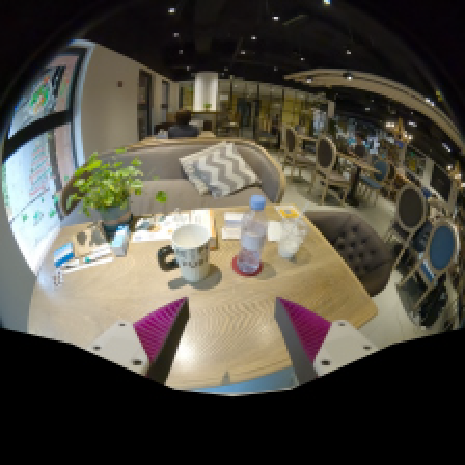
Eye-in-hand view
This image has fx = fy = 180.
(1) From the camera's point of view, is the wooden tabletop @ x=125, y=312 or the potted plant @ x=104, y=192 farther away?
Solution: potted plant
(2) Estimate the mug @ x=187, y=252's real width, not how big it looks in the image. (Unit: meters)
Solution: 0.115
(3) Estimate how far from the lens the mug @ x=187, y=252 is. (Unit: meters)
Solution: 0.378
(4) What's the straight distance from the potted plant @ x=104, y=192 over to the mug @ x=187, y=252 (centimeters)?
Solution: 36.5
